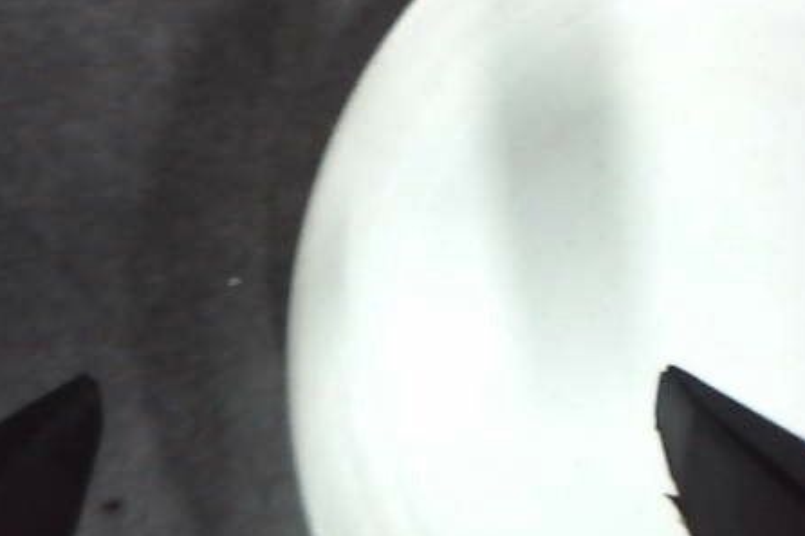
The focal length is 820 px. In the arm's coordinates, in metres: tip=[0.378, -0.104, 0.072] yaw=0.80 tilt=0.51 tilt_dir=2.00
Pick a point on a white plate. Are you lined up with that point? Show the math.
White plate: at (643, 141)
Where the gripper would land: (354, 375)
Offset right in the image ≈ 0.066 m
Offset up in the image ≈ 0.047 m
Image right, in the arm's axes = (cos(yaw), sin(yaw)) = (cos(0.80), sin(0.80)) = (0.697, 0.717)
Image up, in the arm's axes = (-sin(yaw), cos(yaw)) = (-0.717, 0.697)
Move = offset right × image right + offset up × image up = 0.066 × (0.697, 0.717) + 0.047 × (-0.717, 0.697) = (0.012, 0.080) m
Target = tip + move = (0.378, -0.104) + (0.012, 0.080) = (0.390, -0.024) m
Distance to move = √(0.012² + 0.080²) = 0.081 m
Lined up (within 0.02 m)? 0.081 ≥ 0.02, so no
